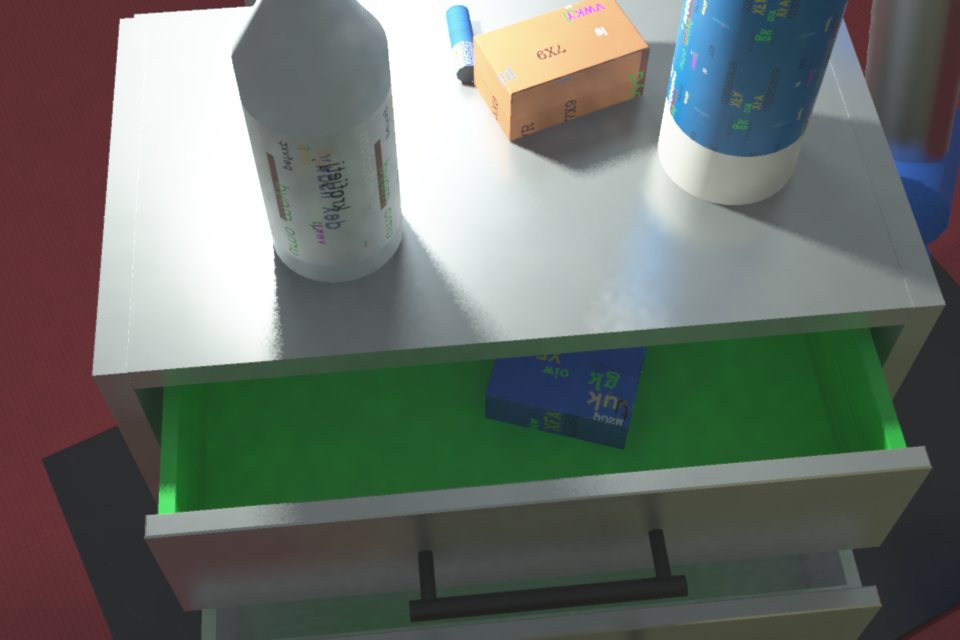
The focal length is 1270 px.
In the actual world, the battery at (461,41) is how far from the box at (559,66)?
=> 73 mm
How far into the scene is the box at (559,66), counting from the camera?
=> 689 mm
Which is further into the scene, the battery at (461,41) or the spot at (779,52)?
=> the battery at (461,41)
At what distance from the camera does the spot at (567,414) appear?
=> 718 mm
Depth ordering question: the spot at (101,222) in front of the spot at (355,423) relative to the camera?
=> no
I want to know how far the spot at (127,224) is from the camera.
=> 678 mm
